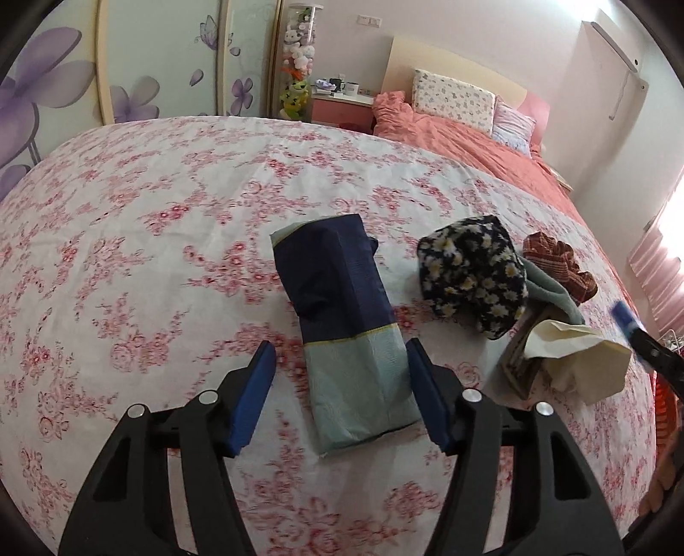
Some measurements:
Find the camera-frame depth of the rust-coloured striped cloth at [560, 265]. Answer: Looks like 170 millimeters.
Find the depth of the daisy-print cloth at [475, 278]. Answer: Looks like 135 millimeters.
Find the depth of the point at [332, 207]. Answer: Looks like 209 millimeters.
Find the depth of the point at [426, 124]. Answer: Looks like 1300 millimeters.
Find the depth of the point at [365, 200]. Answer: Looks like 223 millimeters.
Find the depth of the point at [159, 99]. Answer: Looks like 669 millimeters.
